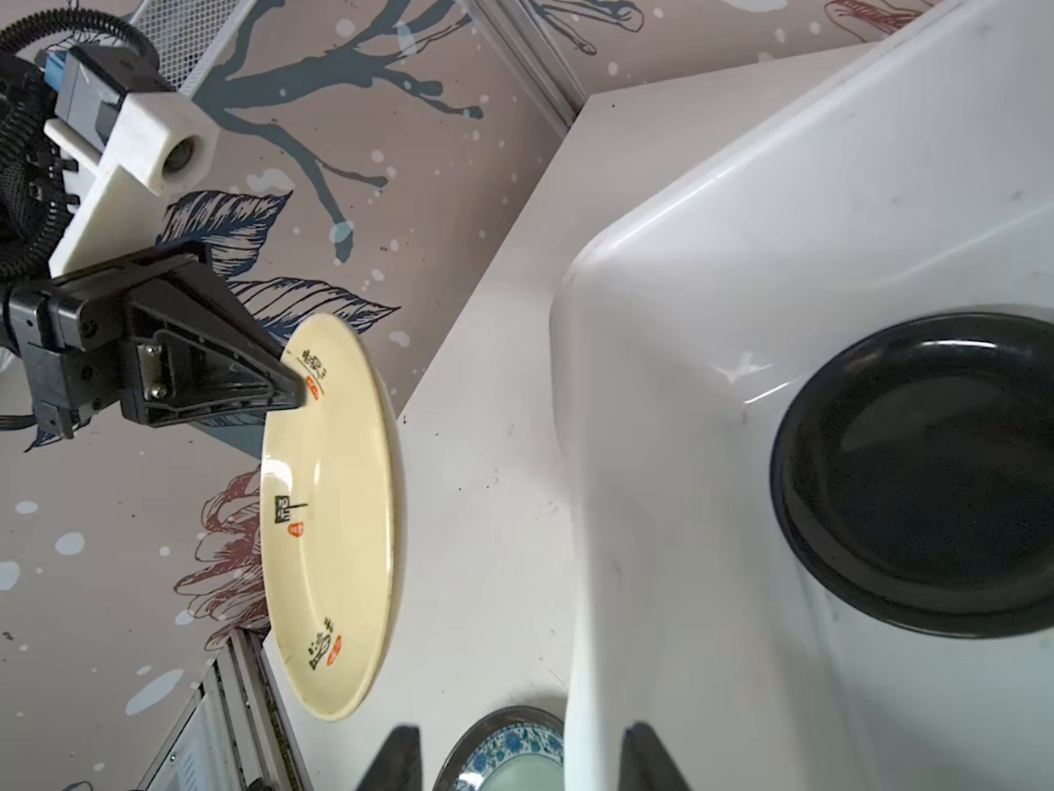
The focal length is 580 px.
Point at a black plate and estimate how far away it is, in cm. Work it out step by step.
Pixel: (977, 458)
Endpoints: (974, 313), (974, 636)
Apparent size = 636 - 313 = 323 px
Physical size: about 14.5 cm
Distance = focal length * physical size / apparent size = 580 * 14.5 / 323 = 26.0 cm
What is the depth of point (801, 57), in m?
0.48
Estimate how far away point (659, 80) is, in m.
0.62
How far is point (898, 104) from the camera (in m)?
0.23
